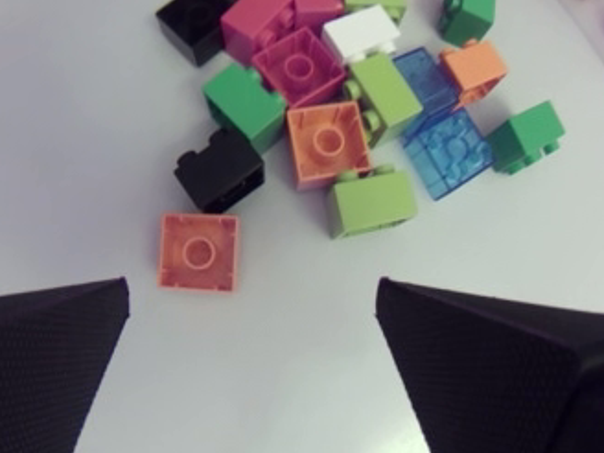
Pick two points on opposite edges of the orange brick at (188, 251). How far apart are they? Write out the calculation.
True span ≈ 3.2 cm
Edge pixels: (159, 249), (236, 255)
Apparent span = √((236 - 159)² + (255 - 249)²) = 77 px
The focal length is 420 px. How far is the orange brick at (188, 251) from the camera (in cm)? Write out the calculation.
Distance from the camera = focal length · true span / apparent span = 420 · 3.2 / 77 = 17.5 cm
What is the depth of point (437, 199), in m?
0.19
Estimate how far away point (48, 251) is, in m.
0.19
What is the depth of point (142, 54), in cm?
21.2
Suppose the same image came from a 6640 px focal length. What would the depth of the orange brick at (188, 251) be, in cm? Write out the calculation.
Distance from the camera = focal length · true span / apparent span = 6640 · 3.2 / 77 = 275.9 cm
